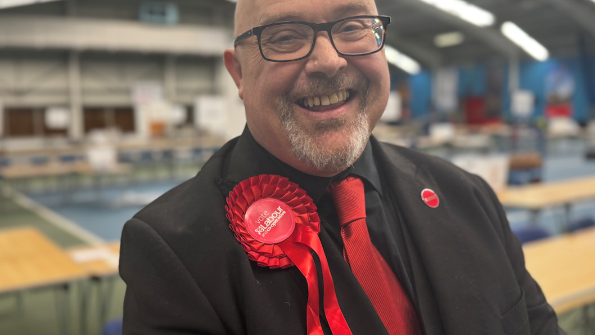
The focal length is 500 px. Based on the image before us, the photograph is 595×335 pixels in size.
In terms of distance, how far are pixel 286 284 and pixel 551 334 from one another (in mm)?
702

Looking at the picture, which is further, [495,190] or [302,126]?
[495,190]

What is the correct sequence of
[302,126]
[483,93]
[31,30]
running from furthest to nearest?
[483,93]
[31,30]
[302,126]

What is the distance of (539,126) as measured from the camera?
55.2 feet

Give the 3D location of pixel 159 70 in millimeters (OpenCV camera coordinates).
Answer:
(-6015, -4237, 21459)

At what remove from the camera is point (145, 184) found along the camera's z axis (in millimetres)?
12512

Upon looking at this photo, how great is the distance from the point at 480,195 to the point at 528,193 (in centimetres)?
514

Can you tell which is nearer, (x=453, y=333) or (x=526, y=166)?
(x=453, y=333)

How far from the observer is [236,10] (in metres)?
1.03

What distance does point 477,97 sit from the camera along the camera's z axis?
2681 cm

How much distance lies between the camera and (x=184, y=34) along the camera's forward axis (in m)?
20.7

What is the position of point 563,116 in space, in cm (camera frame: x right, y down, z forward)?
(1249, -242, 2391)

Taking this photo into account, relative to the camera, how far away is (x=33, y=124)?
63.2 feet

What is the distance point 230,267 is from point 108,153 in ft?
28.5

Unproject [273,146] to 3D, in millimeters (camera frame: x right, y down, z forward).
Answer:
(-48, -43, 993)

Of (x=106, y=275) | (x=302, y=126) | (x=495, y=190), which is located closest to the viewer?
(x=302, y=126)

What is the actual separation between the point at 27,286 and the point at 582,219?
4.20 m

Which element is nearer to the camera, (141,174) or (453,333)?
(453,333)

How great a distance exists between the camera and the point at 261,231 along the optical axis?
2.97 ft

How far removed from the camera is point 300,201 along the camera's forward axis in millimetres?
958

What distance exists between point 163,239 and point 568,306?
2372 mm

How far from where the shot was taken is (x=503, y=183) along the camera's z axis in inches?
216

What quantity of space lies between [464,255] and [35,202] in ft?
35.4
